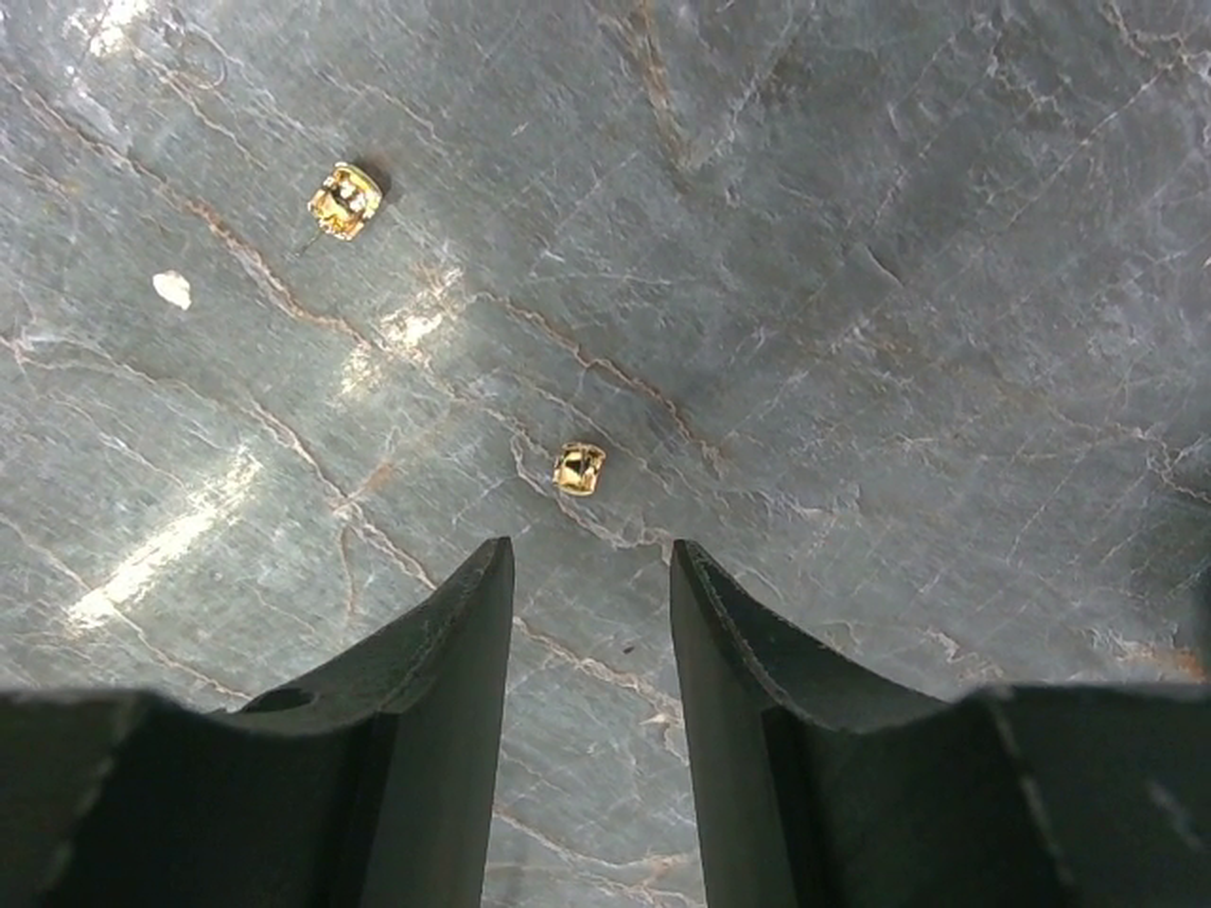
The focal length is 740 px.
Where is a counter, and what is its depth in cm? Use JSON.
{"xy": [909, 284], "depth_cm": 14.0}
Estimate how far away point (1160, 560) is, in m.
0.18
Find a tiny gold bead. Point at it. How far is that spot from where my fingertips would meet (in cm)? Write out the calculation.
Where the fingertips would meet: at (592, 559), depth ≈ 14.9 cm
Tiny gold bead: at (581, 468), depth ≈ 15.8 cm
Forward = object depth − fingertip depth = 15.8 − 14.9 = 0.9 cm
Right of the fingertips ≈ -0.2 cm
Down from the fingertips ≈ -1.8 cm
Distance = √(forward² + right² + down²) = √(0.9² + (-0.2)² + (-1.8)²) = 2.0 cm
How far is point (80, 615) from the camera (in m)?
0.18
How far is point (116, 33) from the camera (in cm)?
11.6
